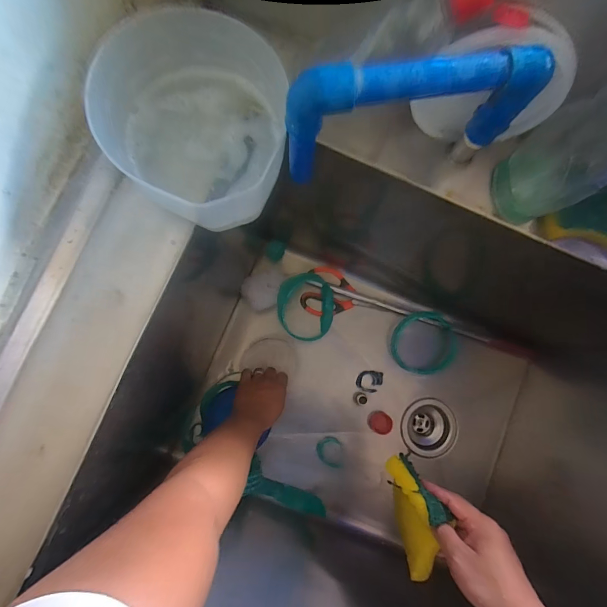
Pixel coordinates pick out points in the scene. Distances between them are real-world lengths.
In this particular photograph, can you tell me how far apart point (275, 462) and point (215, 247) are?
0.462 m

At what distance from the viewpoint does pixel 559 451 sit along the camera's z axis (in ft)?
1.947

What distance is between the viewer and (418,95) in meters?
0.219

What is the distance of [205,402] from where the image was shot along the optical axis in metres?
0.653

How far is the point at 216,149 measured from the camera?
0.299 m

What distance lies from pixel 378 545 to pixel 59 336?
55.1 cm

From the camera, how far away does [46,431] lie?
285 millimetres

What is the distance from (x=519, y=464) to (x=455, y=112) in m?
0.637

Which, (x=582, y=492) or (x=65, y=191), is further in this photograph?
(x=582, y=492)

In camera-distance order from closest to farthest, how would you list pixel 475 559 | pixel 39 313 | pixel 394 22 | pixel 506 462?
1. pixel 394 22
2. pixel 39 313
3. pixel 475 559
4. pixel 506 462

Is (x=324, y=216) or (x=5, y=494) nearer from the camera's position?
(x=5, y=494)

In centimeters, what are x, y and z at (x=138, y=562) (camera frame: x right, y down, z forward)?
(-10.4, 16.4, 21.8)

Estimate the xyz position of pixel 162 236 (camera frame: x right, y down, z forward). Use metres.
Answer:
(-0.121, -0.058, 0.302)

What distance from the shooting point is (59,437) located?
11.06 inches

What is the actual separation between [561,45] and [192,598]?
452mm

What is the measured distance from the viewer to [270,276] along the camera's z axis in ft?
2.079

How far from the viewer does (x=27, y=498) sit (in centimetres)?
27.5

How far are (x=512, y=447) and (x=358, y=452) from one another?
31.3cm

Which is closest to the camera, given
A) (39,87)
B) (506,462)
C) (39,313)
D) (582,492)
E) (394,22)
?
(394,22)

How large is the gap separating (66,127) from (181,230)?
0.392 feet

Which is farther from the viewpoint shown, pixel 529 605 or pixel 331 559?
pixel 331 559

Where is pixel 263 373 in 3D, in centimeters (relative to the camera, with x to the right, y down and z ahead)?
(-7.1, 12.3, 60.8)

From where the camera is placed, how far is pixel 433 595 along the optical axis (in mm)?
480
